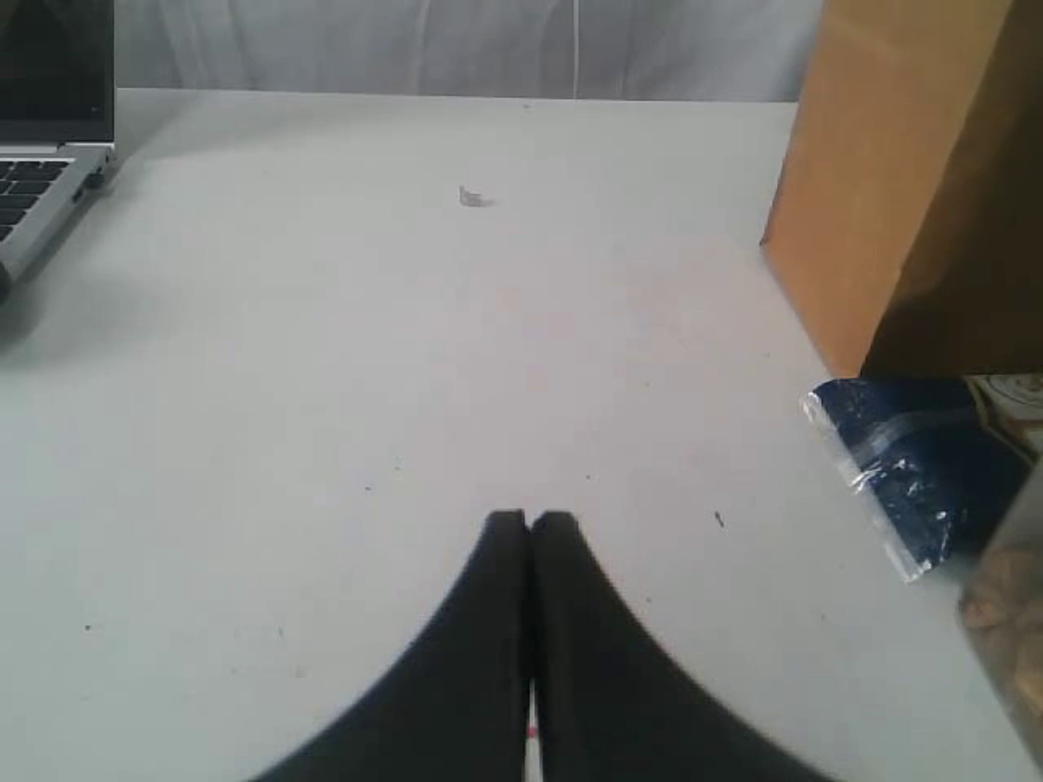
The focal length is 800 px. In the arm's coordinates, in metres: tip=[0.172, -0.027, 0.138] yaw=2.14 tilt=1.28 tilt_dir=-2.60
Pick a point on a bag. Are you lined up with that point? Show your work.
Bag: at (915, 181)
Spot straight below the gripper: below the picture
Gap right in the picture: about 0.160 m
Gap up in the picture: about 0.223 m
Picture right, in the arm's axes = (cos(yaw), sin(yaw)) = (cos(2.14), sin(2.14)) = (-0.539, 0.842)
Picture up, in the arm's axes = (-sin(yaw), cos(yaw)) = (-0.842, -0.539)
Move = gap right * picture right + gap up * picture up = 0.160 * (-0.539, 0.842) + 0.223 * (-0.842, -0.539) = (-0.274, 0.015) m
Goal = tip + move = (0.172, -0.027) + (-0.274, 0.015) = (-0.102, -0.012) m
Distance to move = sqrt((-0.274)^2 + 0.015^2) = 0.274 m
Lined up (within 0.02 m)? 0.274 >= 0.02, so no
